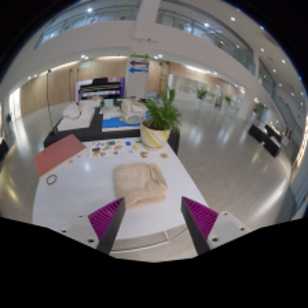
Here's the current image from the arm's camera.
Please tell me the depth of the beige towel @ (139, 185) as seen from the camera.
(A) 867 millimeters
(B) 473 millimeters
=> B
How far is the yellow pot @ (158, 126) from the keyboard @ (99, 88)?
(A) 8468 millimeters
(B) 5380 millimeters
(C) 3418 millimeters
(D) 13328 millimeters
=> C
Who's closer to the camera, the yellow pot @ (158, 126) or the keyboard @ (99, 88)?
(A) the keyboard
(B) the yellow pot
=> B
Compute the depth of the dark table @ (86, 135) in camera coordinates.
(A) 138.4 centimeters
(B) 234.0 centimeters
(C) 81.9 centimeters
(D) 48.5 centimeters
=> C
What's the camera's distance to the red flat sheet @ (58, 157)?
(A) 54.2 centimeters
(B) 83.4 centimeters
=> A
